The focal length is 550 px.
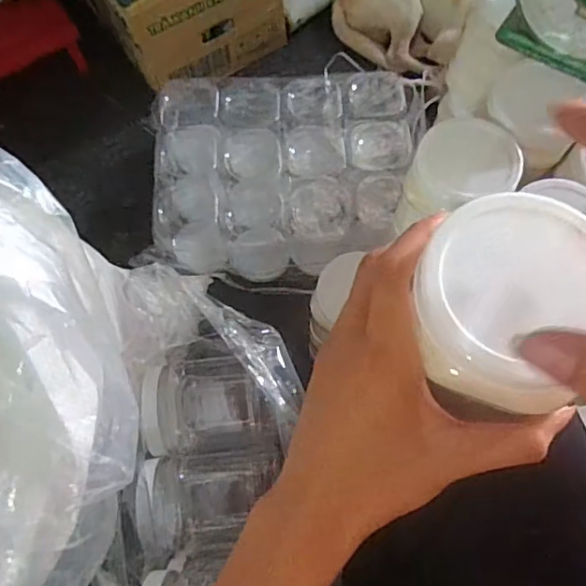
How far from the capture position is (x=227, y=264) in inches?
34.86

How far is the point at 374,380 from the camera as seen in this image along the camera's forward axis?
263mm

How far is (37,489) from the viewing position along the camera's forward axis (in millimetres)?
310

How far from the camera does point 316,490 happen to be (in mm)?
265

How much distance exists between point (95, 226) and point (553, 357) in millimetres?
898

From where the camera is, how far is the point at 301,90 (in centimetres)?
86.5

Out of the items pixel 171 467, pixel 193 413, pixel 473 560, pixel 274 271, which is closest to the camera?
pixel 473 560

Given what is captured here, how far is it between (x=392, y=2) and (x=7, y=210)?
956mm

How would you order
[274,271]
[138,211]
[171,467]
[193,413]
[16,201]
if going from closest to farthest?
[16,201] < [171,467] < [193,413] < [274,271] < [138,211]

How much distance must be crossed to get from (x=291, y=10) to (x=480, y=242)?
3.134ft

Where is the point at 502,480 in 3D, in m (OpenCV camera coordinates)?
(0.159, 0.142, 0.419)

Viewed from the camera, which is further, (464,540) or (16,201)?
(464,540)

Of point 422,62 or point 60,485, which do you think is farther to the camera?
point 422,62

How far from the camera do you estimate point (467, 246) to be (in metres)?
0.255

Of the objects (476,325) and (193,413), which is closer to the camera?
(476,325)

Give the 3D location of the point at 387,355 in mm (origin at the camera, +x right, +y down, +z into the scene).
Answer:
(45, 29, 262)

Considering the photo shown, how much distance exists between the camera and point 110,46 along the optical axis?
3.680 feet

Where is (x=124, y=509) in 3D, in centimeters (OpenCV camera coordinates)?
(-15.4, 19.8, 50.4)

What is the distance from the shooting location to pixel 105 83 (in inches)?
45.68

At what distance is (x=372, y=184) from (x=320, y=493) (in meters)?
0.611

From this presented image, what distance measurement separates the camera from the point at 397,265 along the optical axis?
0.271 metres

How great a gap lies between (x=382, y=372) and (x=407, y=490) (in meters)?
0.060

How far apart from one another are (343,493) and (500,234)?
0.467 ft
